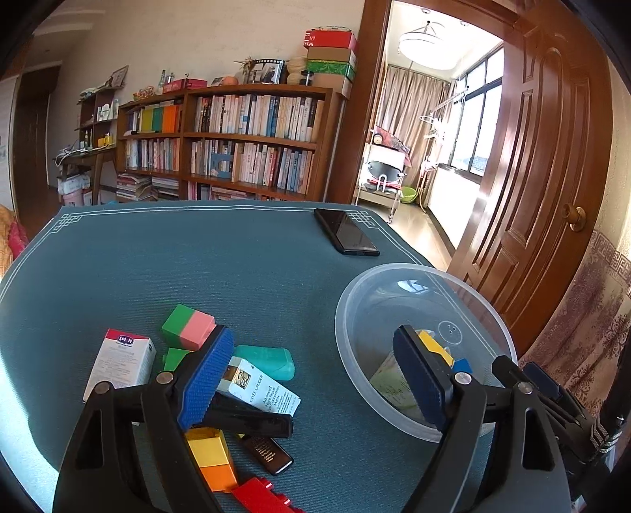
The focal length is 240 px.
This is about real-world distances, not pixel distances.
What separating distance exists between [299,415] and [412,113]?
5050 mm

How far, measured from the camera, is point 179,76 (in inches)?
42.24

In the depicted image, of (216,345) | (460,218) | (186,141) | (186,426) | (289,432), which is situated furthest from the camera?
(460,218)

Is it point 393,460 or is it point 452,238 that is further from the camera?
point 452,238

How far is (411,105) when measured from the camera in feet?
11.977

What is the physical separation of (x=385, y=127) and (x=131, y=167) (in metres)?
4.327

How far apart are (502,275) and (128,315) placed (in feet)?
3.585

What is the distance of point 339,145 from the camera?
110.9 cm

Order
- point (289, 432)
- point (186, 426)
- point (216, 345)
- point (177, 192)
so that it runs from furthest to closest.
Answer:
point (177, 192) → point (289, 432) → point (216, 345) → point (186, 426)

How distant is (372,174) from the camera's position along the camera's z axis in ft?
9.115

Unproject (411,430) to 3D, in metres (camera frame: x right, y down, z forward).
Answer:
(0.073, 0.122, 0.135)

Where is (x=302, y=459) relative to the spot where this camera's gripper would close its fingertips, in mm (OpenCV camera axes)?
(-6, 107, 3)

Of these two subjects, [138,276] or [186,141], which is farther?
[186,141]

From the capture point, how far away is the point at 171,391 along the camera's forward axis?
0.063 metres

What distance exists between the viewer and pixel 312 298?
11.13 inches

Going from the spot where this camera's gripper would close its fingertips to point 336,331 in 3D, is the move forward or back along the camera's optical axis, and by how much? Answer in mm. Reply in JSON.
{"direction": "forward", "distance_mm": 75}

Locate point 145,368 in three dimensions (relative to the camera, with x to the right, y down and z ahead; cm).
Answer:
(-13.2, 8.4, 14.7)

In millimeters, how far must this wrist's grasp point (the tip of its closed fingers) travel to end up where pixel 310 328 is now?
116

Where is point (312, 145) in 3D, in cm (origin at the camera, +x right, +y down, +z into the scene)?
(0.6, -50.2, 94.2)

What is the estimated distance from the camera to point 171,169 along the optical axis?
49.68 inches

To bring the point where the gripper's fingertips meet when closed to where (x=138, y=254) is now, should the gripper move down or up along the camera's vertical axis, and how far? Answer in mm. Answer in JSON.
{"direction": "up", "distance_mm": 47}

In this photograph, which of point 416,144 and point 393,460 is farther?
point 416,144

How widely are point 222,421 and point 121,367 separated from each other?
0.317 ft

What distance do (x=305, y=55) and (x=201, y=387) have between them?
1264mm

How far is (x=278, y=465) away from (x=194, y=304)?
18.2 centimetres

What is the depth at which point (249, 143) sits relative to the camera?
1.069 m

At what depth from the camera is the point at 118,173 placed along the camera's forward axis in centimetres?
133.7
